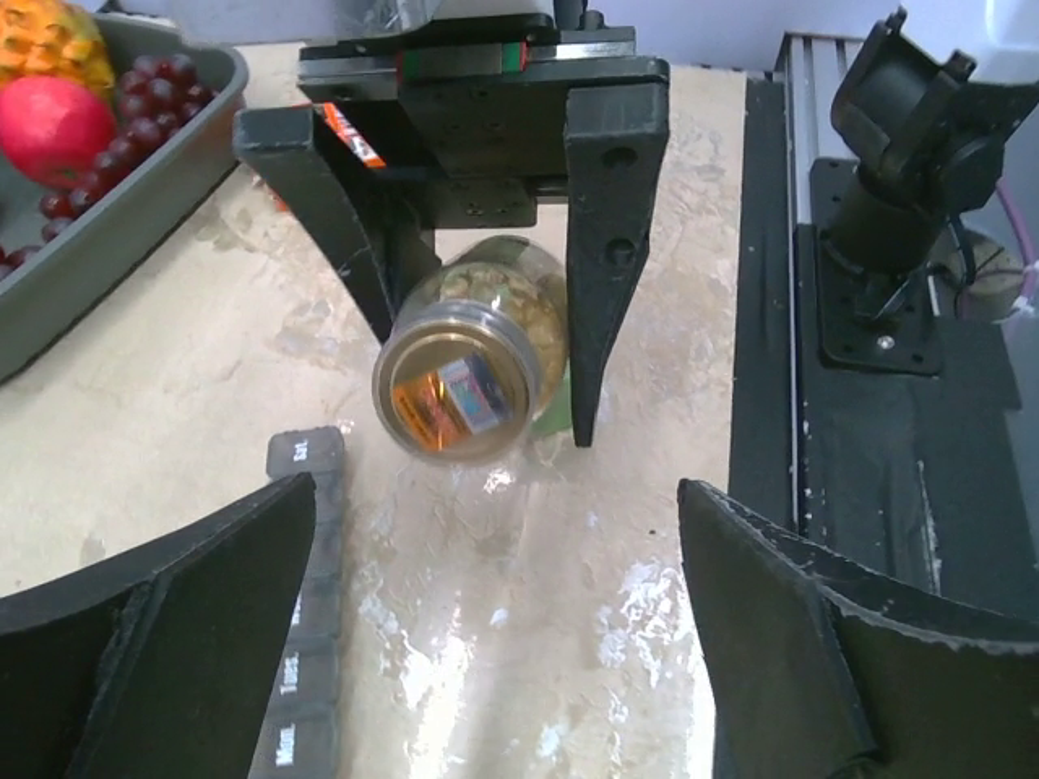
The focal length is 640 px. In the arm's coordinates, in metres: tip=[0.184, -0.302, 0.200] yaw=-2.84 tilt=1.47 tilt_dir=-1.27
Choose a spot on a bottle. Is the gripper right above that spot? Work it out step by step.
Bottle: pixel (471, 365)
Going straight down, the gripper lands at: (537, 675)
Gap right in the picture ≈ -0.004 m
Gap up in the picture ≈ 0.024 m
Picture right, in the arm's axes = (cos(yaw), sin(yaw)) = (cos(-2.84), sin(-2.84)) = (-0.955, -0.297)
Picture up, in the arm's axes = (-sin(yaw), cos(yaw)) = (0.297, -0.955)
Move = gap right · picture right + gap up · picture up = -0.004 · (-0.955, -0.297) + 0.024 · (0.297, -0.955) = (0.011, -0.022) m
Target = tip + move = (0.184, -0.302) + (0.011, -0.022) = (0.195, -0.324) m
Length of the move = √(0.011² + (-0.022)²) = 0.025 m
Lined up (within 0.02 m)? 0.025 ≥ 0.02, so no
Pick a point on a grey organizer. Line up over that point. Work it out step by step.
Grey organizer: pixel (81, 266)
Going straight down, the gripper lands at: (537, 675)
Gap right in the picture ≈ -0.287 m
Gap up in the picture ≈ 0.239 m
Picture right, in the arm's axes = (cos(yaw), sin(yaw)) = (cos(-2.84), sin(-2.84)) = (-0.955, -0.297)
Picture up, in the arm's axes = (-sin(yaw), cos(yaw)) = (0.297, -0.955)
Move = gap right · picture right + gap up · picture up = -0.287 · (-0.955, -0.297) + 0.239 · (0.297, -0.955) = (0.345, -0.143) m
Target = tip + move = (0.184, -0.302) + (0.345, -0.143) = (0.529, -0.445) m
Length of the move = √(0.345² + (-0.143)²) = 0.373 m
Lined up already (within 0.02 m)? 0.373 ≥ 0.02, so no
